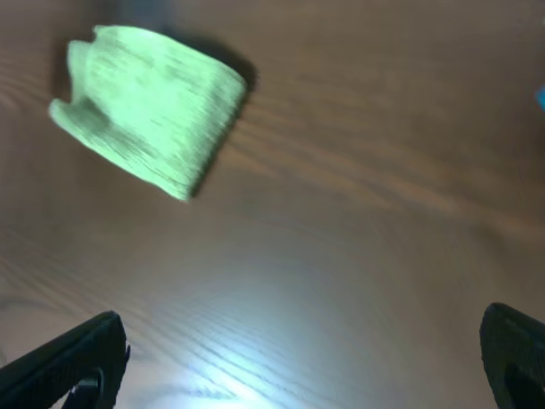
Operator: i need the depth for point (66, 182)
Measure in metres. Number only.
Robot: 0.396
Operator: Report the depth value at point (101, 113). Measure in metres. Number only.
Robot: 0.357
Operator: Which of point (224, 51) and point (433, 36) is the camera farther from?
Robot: point (224, 51)
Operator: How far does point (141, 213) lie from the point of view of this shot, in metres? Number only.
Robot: 0.357
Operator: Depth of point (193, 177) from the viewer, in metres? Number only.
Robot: 0.329
